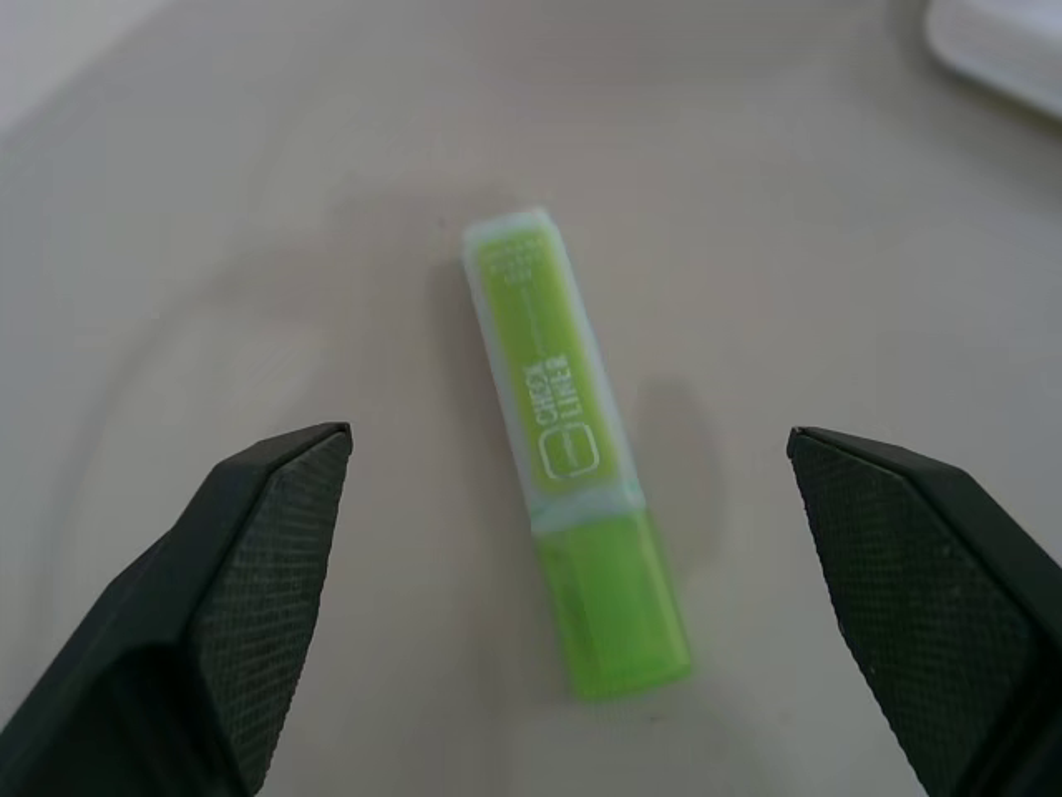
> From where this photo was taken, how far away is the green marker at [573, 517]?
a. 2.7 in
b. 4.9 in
b
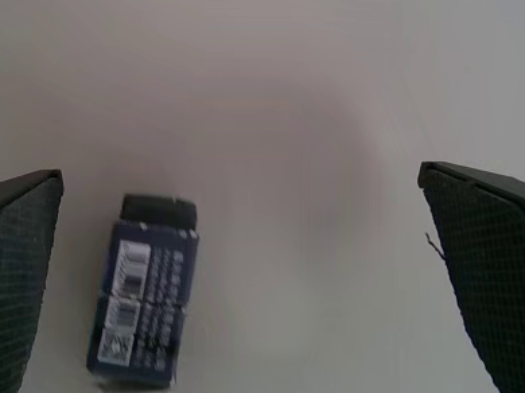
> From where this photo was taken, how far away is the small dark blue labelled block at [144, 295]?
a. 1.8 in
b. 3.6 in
b
